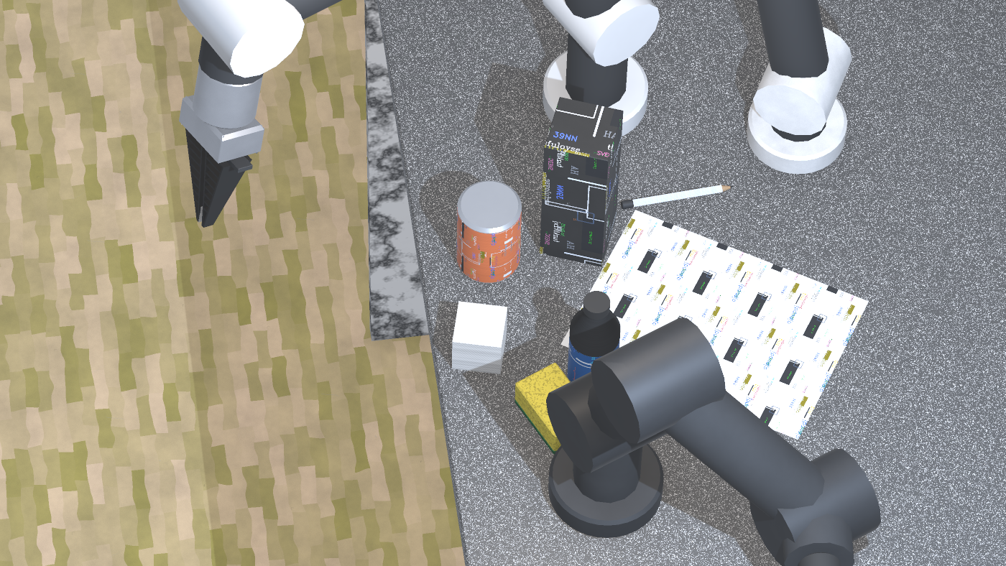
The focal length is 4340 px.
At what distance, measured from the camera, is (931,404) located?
4.959 meters

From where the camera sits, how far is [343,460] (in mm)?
5876

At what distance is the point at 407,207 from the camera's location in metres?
5.731

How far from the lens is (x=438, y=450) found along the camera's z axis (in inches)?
231.75

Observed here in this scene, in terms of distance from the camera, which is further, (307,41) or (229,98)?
(307,41)

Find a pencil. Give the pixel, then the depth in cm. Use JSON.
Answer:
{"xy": [674, 196], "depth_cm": 510.4}

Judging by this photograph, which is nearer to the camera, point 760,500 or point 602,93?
point 760,500

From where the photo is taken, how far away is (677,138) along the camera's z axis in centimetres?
516.2

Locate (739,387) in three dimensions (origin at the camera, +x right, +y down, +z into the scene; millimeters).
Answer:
(271, 120, 4967)

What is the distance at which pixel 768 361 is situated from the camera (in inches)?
196.34

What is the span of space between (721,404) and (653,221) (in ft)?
1.839

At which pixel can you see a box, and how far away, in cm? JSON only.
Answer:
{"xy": [580, 181], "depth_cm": 492.5}

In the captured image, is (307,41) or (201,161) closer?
(201,161)

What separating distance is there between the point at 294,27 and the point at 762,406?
0.730 m

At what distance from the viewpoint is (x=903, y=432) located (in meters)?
4.937

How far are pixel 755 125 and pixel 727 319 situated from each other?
25.9 centimetres

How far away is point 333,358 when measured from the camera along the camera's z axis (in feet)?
19.578

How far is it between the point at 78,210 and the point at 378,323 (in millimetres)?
478

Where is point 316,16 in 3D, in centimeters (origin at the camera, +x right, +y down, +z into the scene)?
(-27.1, -38.6, 629.6)
